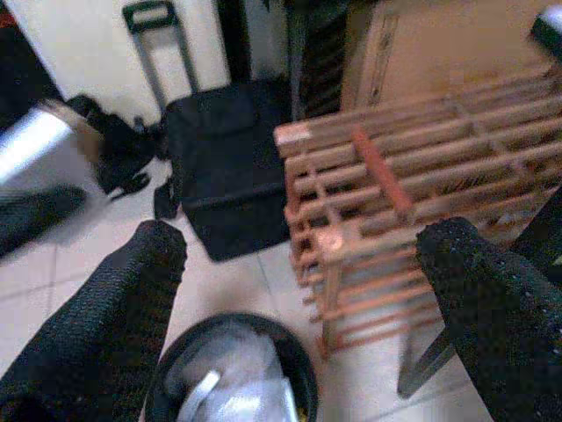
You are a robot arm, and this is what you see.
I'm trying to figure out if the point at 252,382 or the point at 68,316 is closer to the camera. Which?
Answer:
point at 68,316
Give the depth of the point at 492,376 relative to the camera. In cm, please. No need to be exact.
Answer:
7
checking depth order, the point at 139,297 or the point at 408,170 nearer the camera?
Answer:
point at 139,297
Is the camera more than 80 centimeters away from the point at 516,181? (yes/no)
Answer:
no
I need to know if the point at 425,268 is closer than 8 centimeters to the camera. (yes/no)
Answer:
no
